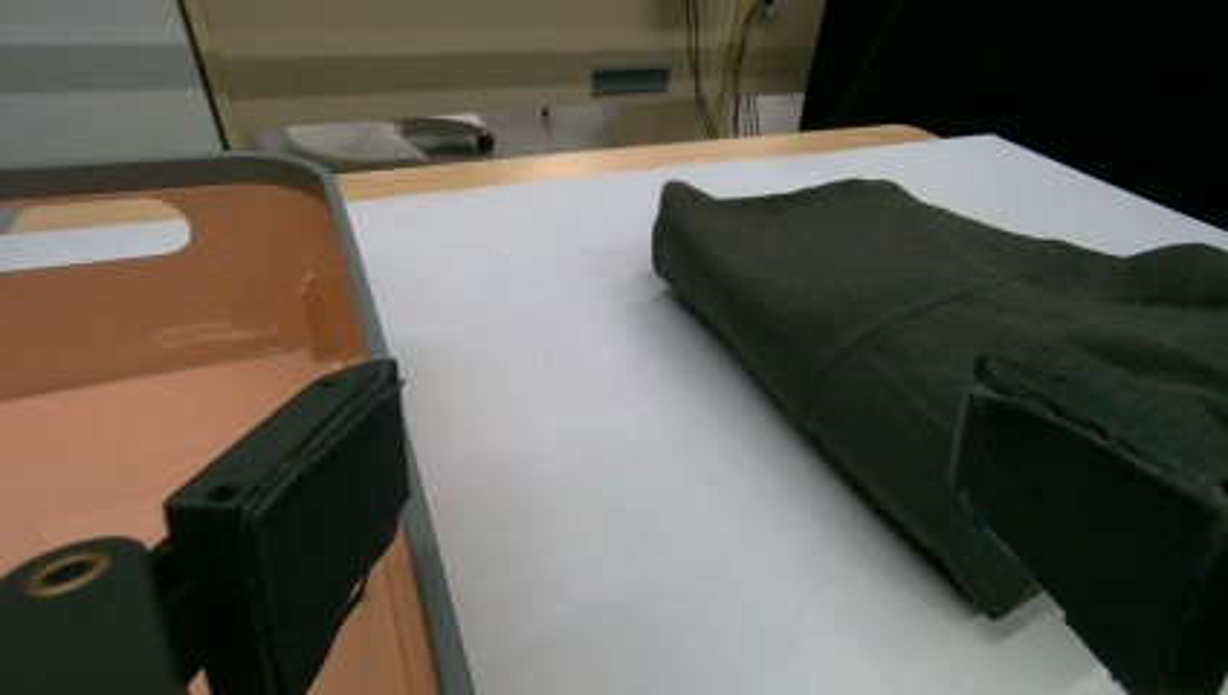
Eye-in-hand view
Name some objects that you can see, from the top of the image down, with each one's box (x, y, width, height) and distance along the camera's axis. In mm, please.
white chair: [287, 113, 208, 58], 1755 mm
orange plastic tray: [0, 156, 437, 539], 250 mm

